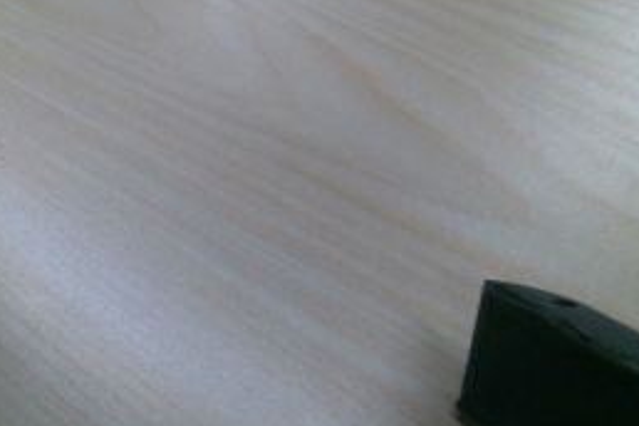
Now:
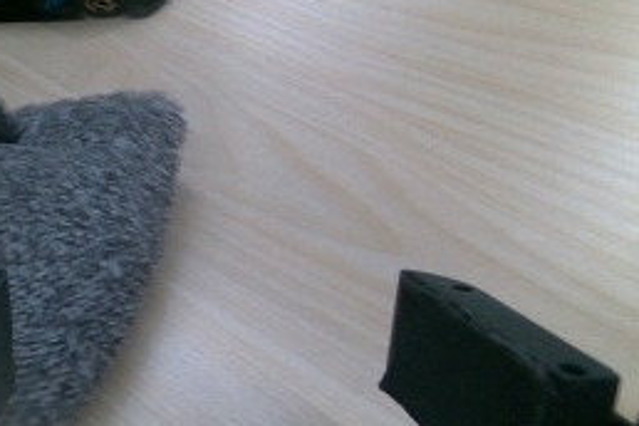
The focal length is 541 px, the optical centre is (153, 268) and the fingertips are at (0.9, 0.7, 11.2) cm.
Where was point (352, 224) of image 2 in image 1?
[462, 182]
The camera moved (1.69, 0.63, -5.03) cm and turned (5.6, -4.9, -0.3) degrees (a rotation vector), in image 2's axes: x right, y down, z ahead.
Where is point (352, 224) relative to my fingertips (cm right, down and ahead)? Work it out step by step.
Same point in image 1: (462, 182)
Lens distortion: small
Without the rotation = (462, 182) rotated by (-5.6, 4.9, 0.3) degrees = (523, 234)
Parallax in x = 523 - 352 = 171 px
Pixels from centre = 523 - 153 = 370 px
Depth = (focal length · move right - pixels from centre · move ahead) / parallax = (541 · 1.69 - 370 · (-5.03)) / 171 = (914.29 - (-1861.1)) / 171 = 2775.39 / 171 = 16.2 cm
Right of the camera = (x - centre x) · depth / focal length = (352 - 153) · 16.2 / 541 = 6.0 cm
Down from the camera = (y - centre y) · depth / focal length = (224 - 268) · 16.2 / 541 = -1.3 cm
Offset = (right, down, depth) - fingertips = (6.0, -1.3, 16.2) - (0.9, 0.7, 11.2) = (5.1, -2.0, 5.0) cm
Between the fingers? no
